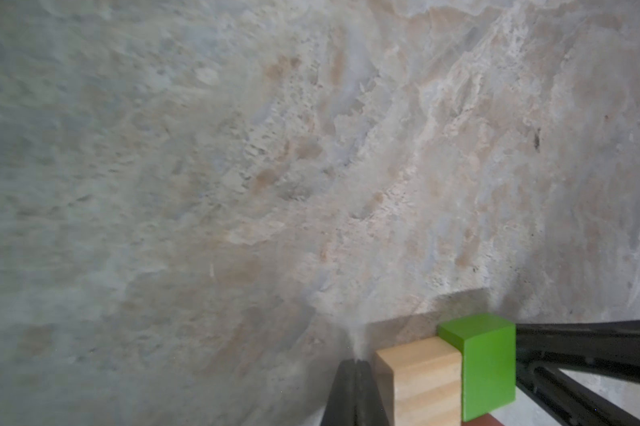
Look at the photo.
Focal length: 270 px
Query: Need to know: does aligning with the tan cube at (x=420, y=383) require a leftward move of the jaws? Reply YES or NO.
Result: NO
Query: vertical distance from gripper axis to the tan cube at (x=420, y=383) (tool frame) in centimetres?
Result: down by 0.4 cm
Query: Could you estimate how far the tan cube at (x=420, y=383) is from the camera in centimetres?
Result: 9.6 cm
